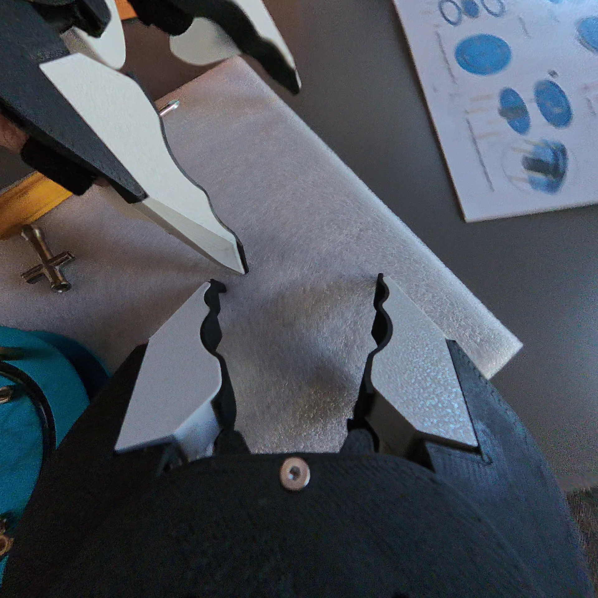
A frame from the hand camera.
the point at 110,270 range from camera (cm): 15.5
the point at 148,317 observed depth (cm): 14.8
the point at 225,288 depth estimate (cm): 15.2
